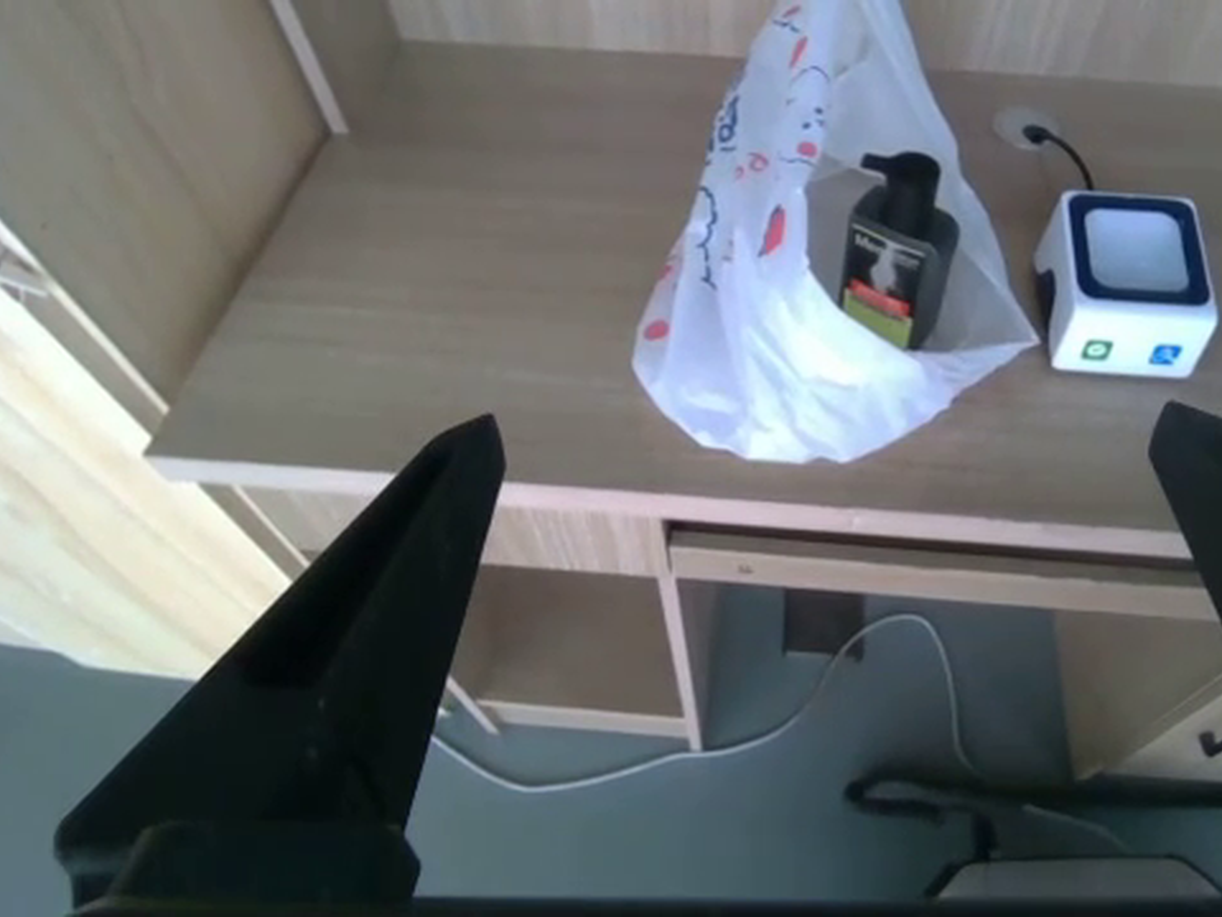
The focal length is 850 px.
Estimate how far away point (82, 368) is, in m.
0.523
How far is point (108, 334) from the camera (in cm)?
52.6
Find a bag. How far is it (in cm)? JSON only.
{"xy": [777, 380], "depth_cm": 47.2}
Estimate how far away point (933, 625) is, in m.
1.236
